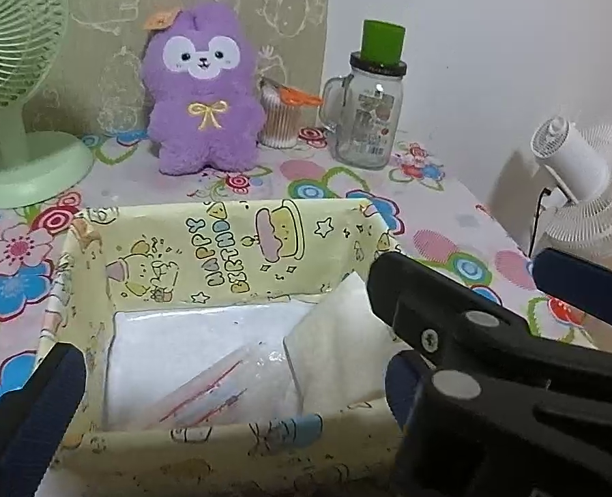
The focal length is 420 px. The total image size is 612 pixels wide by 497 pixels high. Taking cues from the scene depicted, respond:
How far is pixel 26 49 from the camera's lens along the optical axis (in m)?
0.273

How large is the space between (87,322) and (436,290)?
0.634 feet

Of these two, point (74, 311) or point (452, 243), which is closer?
point (74, 311)

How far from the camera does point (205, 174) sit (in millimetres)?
475

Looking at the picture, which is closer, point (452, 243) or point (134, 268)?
point (134, 268)

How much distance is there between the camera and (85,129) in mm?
527

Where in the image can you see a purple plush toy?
[204,92]

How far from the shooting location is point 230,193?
449mm

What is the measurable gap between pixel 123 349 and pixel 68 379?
0.185 metres

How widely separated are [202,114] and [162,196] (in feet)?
0.337

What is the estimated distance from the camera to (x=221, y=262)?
27.4cm

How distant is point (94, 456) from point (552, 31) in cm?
93.4

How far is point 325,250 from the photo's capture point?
11.55 inches

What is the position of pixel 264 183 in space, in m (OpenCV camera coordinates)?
(-0.047, -0.074, 0.475)

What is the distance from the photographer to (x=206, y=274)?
10.86 inches

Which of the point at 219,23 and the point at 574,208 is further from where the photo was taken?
the point at 574,208

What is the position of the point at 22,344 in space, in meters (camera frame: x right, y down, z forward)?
(-0.206, 0.074, 0.253)

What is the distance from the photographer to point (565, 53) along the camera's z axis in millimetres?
696

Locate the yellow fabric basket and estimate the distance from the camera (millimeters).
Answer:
(228,248), 270 millimeters

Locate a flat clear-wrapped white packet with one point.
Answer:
(202, 371)
